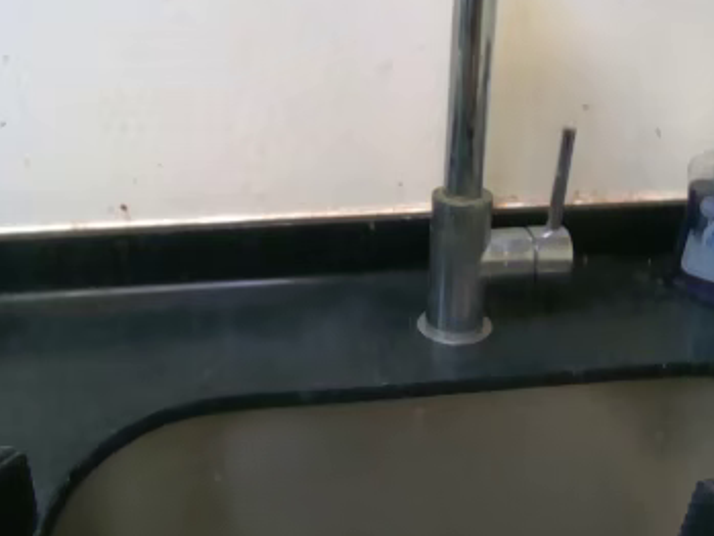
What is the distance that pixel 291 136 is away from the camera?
0.47 meters

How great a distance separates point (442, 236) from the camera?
404 mm

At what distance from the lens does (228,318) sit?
44.9 cm

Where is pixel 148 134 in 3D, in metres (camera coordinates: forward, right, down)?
(0.459, -0.143, -0.092)

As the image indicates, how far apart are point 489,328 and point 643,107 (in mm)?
211

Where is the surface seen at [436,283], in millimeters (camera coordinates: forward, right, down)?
(417, 49, 9)

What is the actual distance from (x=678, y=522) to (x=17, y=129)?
19.50 inches

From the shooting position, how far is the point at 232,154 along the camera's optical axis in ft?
1.54

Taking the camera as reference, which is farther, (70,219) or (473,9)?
(70,219)

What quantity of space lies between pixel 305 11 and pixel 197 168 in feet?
0.43

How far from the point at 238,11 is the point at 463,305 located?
238 mm

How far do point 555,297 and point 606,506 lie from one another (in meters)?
0.14

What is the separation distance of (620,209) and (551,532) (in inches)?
9.47

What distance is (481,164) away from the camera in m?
0.40

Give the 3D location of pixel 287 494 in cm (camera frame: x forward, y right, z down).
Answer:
(38.4, -4.0, 13.0)

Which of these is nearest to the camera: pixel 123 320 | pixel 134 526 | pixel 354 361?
pixel 134 526

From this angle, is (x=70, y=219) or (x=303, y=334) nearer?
(x=303, y=334)

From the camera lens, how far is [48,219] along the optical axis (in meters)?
0.48

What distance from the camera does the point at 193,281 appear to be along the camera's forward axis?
1.607ft

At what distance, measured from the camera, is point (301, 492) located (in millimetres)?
385

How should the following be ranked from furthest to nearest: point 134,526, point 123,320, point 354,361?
point 123,320 → point 354,361 → point 134,526

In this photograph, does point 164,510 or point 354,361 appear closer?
point 164,510

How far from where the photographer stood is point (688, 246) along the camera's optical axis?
476mm
